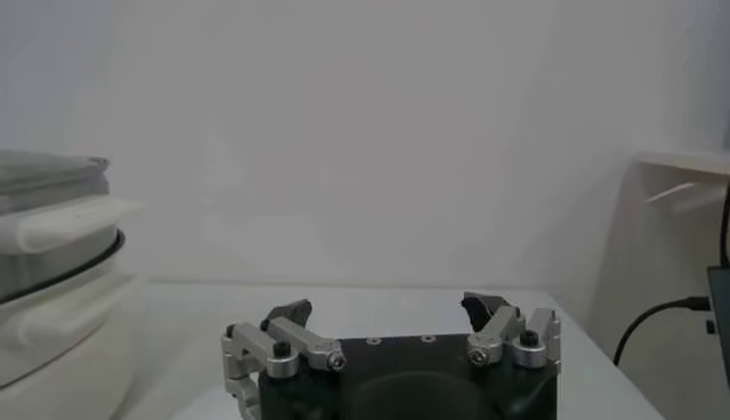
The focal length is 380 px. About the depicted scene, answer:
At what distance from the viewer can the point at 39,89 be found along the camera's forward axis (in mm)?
538

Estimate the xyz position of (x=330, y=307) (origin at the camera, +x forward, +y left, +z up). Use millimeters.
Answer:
(536, 55, -132)

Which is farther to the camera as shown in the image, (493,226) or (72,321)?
(493,226)

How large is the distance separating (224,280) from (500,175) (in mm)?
458

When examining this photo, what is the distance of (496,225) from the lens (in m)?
0.57

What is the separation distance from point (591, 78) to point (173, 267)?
680 millimetres

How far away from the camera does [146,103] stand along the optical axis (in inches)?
21.18

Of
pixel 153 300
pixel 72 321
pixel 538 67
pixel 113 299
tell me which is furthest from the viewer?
pixel 153 300

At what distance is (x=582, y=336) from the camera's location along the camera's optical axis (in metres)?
0.47

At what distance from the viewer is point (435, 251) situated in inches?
23.08

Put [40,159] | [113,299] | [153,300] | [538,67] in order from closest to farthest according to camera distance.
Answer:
[113,299] < [40,159] < [538,67] < [153,300]

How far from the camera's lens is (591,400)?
361 millimetres

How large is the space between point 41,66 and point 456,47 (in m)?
0.58

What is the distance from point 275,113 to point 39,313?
14.54 inches

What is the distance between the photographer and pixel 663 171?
0.51 metres

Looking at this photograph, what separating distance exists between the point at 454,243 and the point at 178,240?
1.413 ft

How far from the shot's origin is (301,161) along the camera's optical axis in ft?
1.82

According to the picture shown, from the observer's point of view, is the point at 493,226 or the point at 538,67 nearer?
the point at 538,67

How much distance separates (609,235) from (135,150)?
0.73 meters

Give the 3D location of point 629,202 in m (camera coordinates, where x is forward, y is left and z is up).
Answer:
(0.559, -0.387, 0.018)

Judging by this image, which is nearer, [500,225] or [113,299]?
[113,299]

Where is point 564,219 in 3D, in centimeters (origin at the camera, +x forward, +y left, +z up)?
(56.9, -29.4, -0.8)

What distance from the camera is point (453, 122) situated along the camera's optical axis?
0.53 meters
